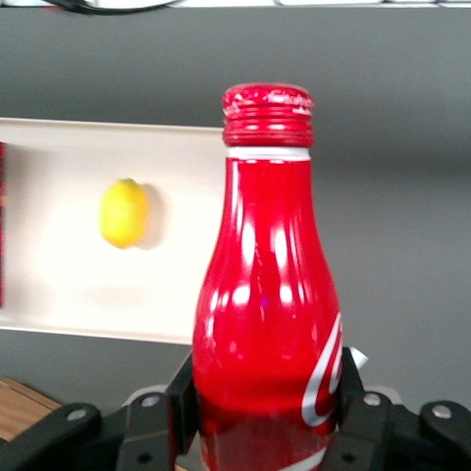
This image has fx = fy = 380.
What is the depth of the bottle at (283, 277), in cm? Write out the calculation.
Actual size ~ 4.1 cm
Edge pixels: (205, 277), (331, 277)
Apparent size = 331 - 205 = 126 px
Depth = focal length * actual size / apparent size = 380 * 4.1 / 126 = 12.4 cm
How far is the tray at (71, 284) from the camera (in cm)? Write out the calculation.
Actual size ~ 26.9 cm
Edge pixels: (89, 335), (99, 122)
Apparent size = sqrt((99 - 89)**2 + (335 - 122)**2) = 213 px
Depth = focal length * actual size / apparent size = 380 * 26.9 / 213 = 48.0 cm
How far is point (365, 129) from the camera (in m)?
0.458
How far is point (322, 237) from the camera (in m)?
0.464
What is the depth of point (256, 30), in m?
0.457
